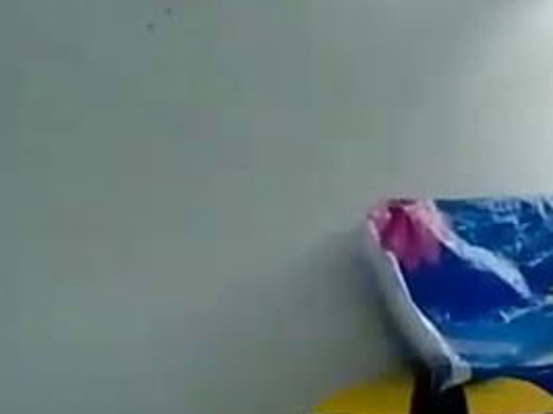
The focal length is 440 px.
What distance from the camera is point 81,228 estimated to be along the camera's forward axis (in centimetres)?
11.2

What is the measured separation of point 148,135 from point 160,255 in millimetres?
37

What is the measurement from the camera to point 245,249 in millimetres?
127

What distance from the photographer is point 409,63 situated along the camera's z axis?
0.19 m

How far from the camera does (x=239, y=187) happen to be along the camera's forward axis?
5.28 inches

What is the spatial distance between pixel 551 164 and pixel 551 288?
0.10 m

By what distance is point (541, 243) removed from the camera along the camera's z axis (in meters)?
0.14

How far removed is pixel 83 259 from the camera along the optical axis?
10.9 centimetres

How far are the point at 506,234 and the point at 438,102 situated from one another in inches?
2.94

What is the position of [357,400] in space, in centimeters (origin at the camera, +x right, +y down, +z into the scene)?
(1.7, 4.6, 9.7)

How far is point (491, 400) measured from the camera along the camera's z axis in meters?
0.08

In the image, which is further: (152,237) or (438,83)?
(438,83)

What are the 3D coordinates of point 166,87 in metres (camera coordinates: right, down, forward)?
(-0.038, -0.037, 0.139)

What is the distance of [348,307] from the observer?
129 millimetres

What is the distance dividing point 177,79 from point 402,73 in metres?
0.10

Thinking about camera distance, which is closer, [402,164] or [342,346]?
[342,346]

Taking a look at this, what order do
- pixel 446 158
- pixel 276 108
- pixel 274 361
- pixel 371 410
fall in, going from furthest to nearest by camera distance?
1. pixel 446 158
2. pixel 276 108
3. pixel 274 361
4. pixel 371 410

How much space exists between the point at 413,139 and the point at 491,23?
0.15m

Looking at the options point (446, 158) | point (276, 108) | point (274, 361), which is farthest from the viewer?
point (446, 158)

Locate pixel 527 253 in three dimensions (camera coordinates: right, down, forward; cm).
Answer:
(9.0, 1.8, 14.1)

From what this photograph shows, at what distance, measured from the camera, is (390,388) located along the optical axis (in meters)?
0.10

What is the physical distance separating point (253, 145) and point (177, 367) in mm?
72
